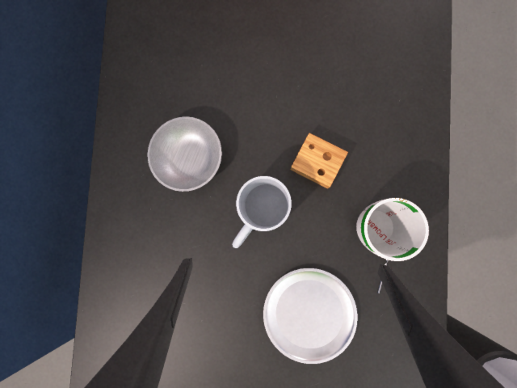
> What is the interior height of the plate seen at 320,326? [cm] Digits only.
0.7
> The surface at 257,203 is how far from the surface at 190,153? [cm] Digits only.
12.7
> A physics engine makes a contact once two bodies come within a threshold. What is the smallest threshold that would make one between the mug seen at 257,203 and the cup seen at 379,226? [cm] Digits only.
8.9
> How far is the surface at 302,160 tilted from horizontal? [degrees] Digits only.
0
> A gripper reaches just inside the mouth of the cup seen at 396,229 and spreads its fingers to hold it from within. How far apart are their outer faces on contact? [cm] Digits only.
6.7
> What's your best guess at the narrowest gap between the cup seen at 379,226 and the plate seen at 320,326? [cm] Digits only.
6.1
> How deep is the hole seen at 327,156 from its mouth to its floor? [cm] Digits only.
0.9
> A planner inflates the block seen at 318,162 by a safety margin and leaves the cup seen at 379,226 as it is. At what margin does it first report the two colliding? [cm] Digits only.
5.4
